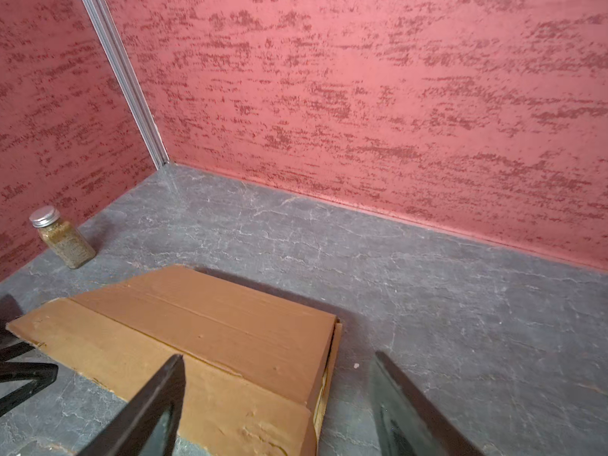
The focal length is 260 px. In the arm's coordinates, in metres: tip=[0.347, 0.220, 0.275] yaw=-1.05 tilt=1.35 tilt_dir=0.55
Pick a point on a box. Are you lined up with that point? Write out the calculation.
Box: at (256, 344)
Going straight down, the gripper lands at: (292, 436)
Gap right in the image ≈ -0.033 m
Gap up in the image ≈ 0.077 m
Image right, in the arm's axes = (cos(yaw), sin(yaw)) = (cos(-1.05), sin(-1.05)) = (0.498, -0.867)
Image up, in the arm's axes = (-sin(yaw), cos(yaw)) = (0.867, 0.498)
Move = gap right × image right + gap up × image up = -0.033 × (0.498, -0.867) + 0.077 × (0.867, 0.498) = (0.050, 0.067) m
Goal = tip + move = (0.347, 0.220) + (0.050, 0.067) = (0.397, 0.287) m
Distance to move = √(0.050² + 0.067²) = 0.084 m
Lined up (within 0.02 m)? 0.084 ≥ 0.02, so no
